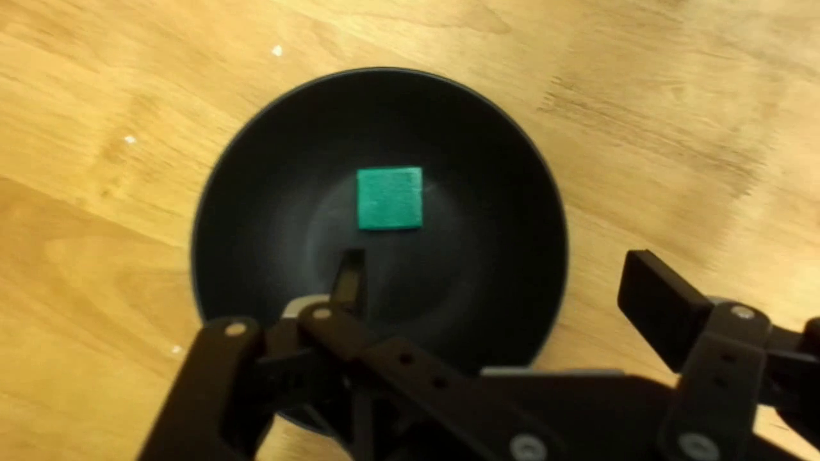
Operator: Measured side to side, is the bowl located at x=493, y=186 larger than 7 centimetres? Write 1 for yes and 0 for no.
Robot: 1
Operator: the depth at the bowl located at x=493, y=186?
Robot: 9.9 inches
